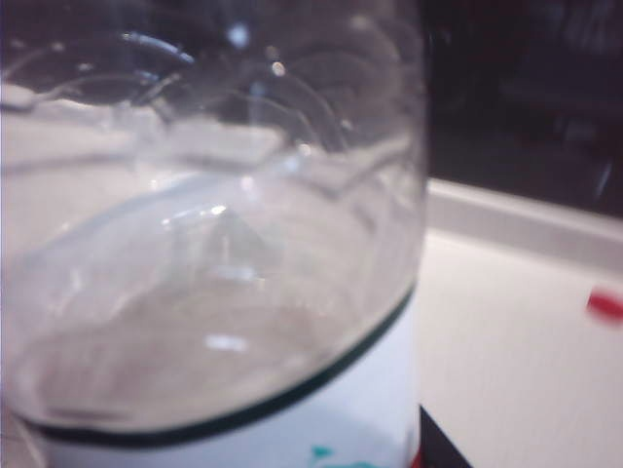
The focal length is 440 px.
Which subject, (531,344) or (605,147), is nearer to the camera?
(531,344)

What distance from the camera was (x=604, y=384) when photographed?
31.5 cm

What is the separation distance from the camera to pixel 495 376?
11.85 inches

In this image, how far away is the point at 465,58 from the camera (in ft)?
1.532

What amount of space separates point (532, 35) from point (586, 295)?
26.5 centimetres

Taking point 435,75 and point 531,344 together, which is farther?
point 435,75

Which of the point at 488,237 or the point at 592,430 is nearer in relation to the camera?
the point at 592,430

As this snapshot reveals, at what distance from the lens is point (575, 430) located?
0.884ft

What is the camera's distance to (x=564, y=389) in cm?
30.2

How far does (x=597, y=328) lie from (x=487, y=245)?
14.9cm

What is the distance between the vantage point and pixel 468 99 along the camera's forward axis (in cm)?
48.2

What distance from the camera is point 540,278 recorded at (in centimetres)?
46.0

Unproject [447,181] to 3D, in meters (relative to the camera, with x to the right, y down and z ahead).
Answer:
(0.152, -0.059, 0.519)

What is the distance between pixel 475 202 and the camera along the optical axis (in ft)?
1.628

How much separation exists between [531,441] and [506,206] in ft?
0.975

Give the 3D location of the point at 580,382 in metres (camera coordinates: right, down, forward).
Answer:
(0.185, 0.105, 0.312)

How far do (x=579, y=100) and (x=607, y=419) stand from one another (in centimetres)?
32.3

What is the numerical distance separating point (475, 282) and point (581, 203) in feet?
0.592

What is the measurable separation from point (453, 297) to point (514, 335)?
0.191 ft

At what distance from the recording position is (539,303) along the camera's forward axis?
0.409 meters

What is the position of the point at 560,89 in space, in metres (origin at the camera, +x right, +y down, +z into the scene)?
(0.251, -0.148, 0.460)
